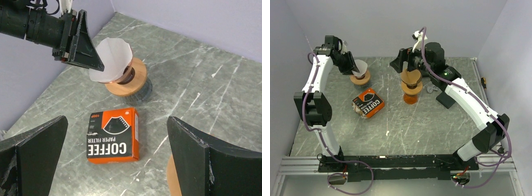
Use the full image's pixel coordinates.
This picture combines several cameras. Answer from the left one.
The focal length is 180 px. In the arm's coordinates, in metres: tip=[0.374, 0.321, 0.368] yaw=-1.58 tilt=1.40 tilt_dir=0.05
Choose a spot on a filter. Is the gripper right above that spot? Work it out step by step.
Filter: pixel (113, 57)
Where the gripper would land: (172, 171)
Gap right in the image ≈ -0.081 m
Gap up in the image ≈ 0.228 m
Image right, in the arm's axes = (cos(yaw), sin(yaw)) = (cos(-1.58), sin(-1.58)) = (-0.009, -1.000)
Image up, in the arm's axes = (-sin(yaw), cos(yaw)) = (1.000, -0.009)
Move = gap right * image right + gap up * image up = -0.081 * (-0.009, -1.000) + 0.228 * (1.000, -0.009) = (0.229, 0.079) m
Target = tip + move = (0.374, 0.321) + (0.229, 0.079) = (0.603, 0.400) m
Distance to move = sqrt(0.229^2 + 0.079^2) = 0.242 m
Lined up (within 0.02 m)? 0.242 >= 0.02, so no
